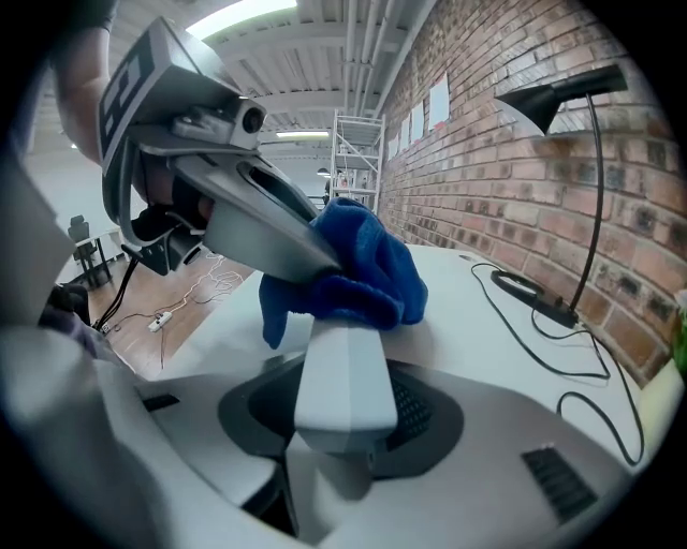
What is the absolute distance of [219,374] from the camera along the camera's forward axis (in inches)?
3.46

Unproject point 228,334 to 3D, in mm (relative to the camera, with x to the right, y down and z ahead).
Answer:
(-103, 57, 123)

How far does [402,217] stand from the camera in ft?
3.93

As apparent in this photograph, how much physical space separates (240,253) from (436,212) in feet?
2.90

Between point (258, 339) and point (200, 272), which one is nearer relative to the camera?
point (258, 339)

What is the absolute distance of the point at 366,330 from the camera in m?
0.08

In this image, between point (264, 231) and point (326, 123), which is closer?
point (264, 231)

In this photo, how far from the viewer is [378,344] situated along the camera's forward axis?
0.217 feet

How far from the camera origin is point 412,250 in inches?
16.73

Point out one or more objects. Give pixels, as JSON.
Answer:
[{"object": "power strip", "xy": [160, 322]}]

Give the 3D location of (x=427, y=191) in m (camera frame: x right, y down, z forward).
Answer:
(0.485, -0.456, 0.800)

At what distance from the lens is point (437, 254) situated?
413 mm

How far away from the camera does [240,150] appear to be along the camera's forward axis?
0.313 feet

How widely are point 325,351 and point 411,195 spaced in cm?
121.6

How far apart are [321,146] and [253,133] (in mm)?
4711

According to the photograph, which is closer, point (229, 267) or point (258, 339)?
point (258, 339)

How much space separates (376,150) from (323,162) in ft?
7.55

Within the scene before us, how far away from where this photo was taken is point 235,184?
7.1 cm
